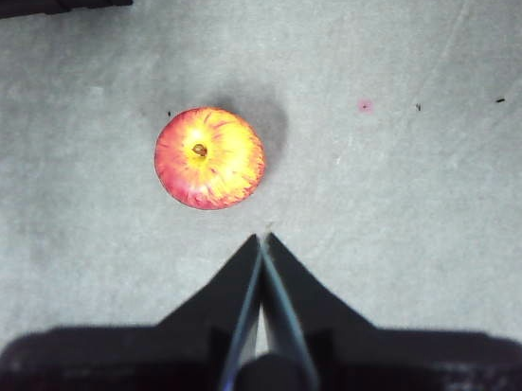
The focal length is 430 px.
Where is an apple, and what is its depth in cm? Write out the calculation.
Position in the image: (209, 156)
Endpoints: (154, 158), (264, 158)
Span in pixels = 264 - 154 = 110 px
Real span ≈ 7.6 cm
Depth = focal length × real span / span in pixels = 430 × 7.6 / 110 = 29.7 cm
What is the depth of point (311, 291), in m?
0.093
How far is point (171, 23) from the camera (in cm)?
36.6
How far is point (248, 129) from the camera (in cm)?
29.8
